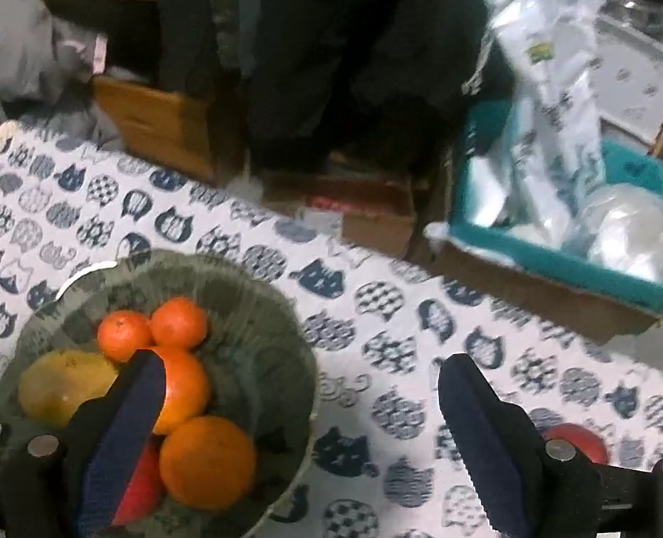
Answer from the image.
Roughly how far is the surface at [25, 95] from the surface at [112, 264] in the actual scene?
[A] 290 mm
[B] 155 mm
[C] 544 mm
C
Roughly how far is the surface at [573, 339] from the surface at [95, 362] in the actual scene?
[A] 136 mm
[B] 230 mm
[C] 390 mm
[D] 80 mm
C
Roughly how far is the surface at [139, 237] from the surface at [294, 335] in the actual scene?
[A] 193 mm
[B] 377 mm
A
